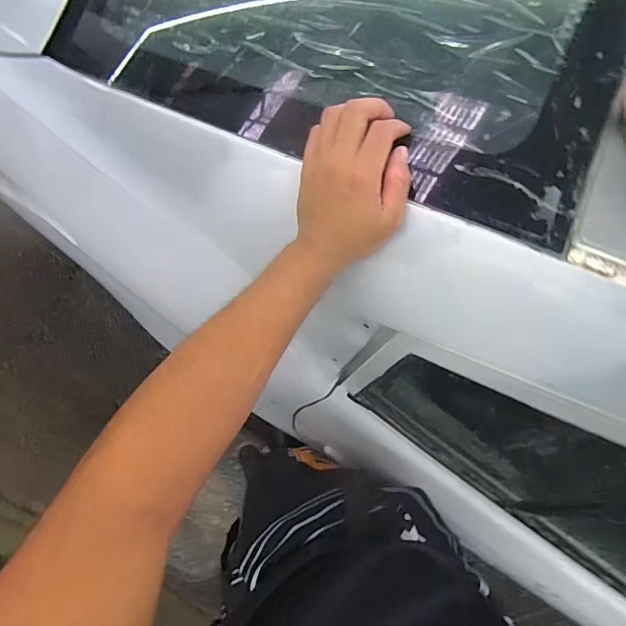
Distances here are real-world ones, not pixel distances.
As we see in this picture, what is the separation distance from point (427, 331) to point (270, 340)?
180 mm

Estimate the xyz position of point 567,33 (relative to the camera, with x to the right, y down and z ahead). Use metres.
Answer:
(0.220, -0.241, 0.356)

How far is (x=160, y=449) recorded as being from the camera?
0.860ft

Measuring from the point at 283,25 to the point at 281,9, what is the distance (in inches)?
0.79

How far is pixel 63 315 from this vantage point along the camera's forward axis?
1.584 meters

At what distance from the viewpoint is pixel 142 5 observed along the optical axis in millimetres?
506

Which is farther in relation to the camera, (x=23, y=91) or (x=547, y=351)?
(x=23, y=91)

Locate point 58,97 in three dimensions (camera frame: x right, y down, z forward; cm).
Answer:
(-30.9, -26.3, 51.7)

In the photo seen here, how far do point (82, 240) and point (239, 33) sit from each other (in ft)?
1.243

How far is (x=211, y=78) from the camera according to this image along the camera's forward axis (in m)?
0.464

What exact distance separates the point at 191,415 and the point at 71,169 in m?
0.467

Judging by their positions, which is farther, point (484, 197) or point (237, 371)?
point (484, 197)

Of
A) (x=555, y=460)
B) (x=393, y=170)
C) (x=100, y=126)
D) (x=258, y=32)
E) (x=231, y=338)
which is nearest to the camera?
(x=231, y=338)

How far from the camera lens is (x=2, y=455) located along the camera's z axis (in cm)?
152.7

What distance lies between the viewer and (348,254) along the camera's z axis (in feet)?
1.212

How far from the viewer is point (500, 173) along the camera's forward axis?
0.362m

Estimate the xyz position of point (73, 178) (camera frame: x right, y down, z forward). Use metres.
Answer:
(-0.325, -0.185, 0.587)

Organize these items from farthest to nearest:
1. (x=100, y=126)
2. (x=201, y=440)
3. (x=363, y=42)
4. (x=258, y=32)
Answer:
(x=100, y=126)
(x=258, y=32)
(x=363, y=42)
(x=201, y=440)

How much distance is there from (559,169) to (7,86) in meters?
0.632

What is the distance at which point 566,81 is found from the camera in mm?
352

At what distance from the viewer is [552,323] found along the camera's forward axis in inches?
14.42

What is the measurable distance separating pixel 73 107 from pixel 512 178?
50.3cm
